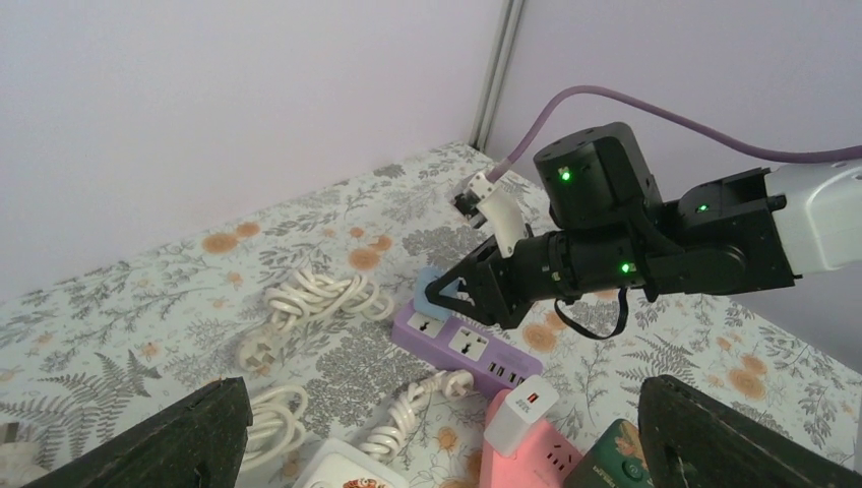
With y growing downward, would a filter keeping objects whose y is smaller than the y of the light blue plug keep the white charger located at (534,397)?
no
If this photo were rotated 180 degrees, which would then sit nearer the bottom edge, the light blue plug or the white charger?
the light blue plug
